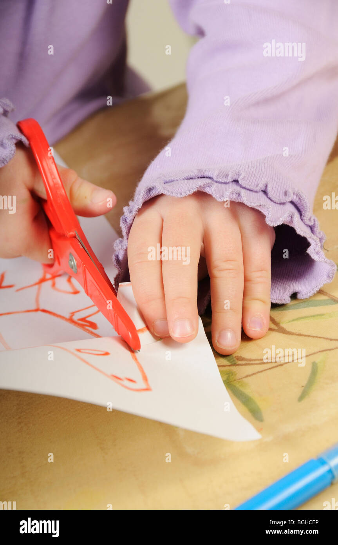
Is the breadth of the ruffled cuff at pixel [276, 216] smaller than 5 centimeters? Write 1 for yes and 0 for no. 0
what is distance of the ruffled cuff at pixel [276, 216] to the camera Approximately 28.7 centimeters.
